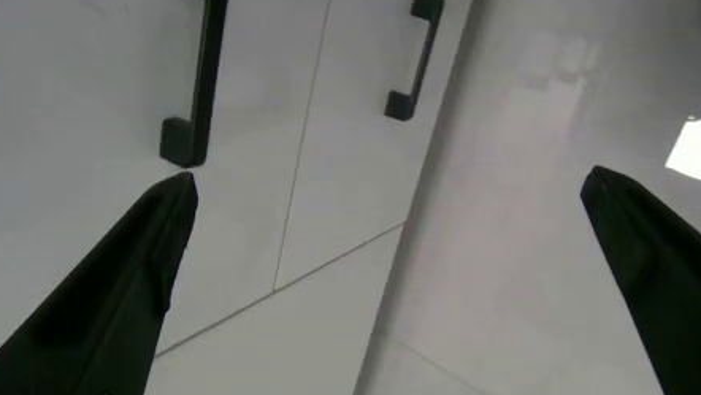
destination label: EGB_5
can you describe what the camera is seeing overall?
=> the view is tilted and shows white cabinet fronts with dark handles on the left, next to a shiny pale surface on the right that reflects some light. two dark gripper fingers poke in from the lower left and the right side. nothing is being held between them.
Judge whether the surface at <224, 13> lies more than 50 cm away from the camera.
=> No.
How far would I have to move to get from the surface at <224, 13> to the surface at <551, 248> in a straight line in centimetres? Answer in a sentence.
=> The segment joining the surface at <224, 13> and the surface at <551, 248> has a length of 48.3 cm.
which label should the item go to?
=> it should go to EGB_5.
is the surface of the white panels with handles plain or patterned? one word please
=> plain
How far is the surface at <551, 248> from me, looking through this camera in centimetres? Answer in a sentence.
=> Looking through the camera, the surface at <551, 248> is about 59.4 cm away.
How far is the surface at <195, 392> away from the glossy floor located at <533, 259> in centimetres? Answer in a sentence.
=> Measured in 3D, the distance from the surface at <195, 392> to the glossy floor located at <533, 259> is 41.9 cm.
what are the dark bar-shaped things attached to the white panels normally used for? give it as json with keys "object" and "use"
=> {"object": "handle", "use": "pulling a cabinet door or drawer open and closed"}
